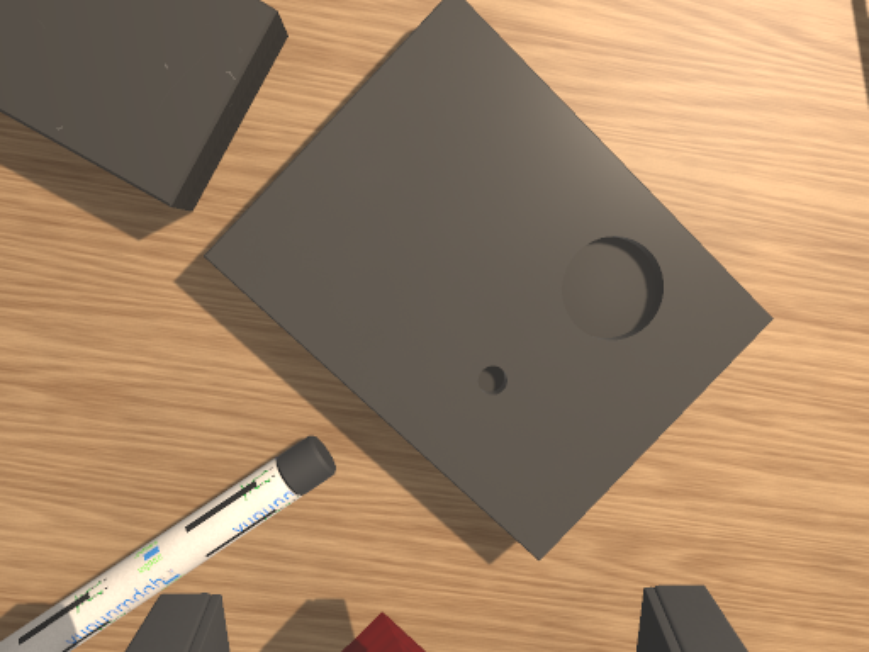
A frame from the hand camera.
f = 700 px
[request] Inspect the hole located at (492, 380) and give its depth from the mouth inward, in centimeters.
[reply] Approximately 0.5 cm.
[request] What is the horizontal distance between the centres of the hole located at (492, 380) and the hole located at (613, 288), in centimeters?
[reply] Approximately 4.4 cm.
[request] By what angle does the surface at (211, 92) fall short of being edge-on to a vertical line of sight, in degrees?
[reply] Approximately 90°.
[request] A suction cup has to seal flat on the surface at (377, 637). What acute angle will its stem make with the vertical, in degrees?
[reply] Approximately 56°.
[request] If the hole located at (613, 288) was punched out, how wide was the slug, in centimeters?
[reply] Approximately 3.0 cm.
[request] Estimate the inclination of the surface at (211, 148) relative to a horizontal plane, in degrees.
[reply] Approximately 89°.
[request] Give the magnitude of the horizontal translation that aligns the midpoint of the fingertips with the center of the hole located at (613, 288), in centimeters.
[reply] Approximately 8.1 cm.
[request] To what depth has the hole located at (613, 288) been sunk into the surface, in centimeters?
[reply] Approximately 0.6 cm.
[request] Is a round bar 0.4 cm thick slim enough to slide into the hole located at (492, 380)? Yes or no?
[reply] Yes.
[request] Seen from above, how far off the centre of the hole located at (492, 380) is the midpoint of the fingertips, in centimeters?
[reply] Approximately 3.8 cm.
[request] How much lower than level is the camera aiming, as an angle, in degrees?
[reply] Approximately 82°.
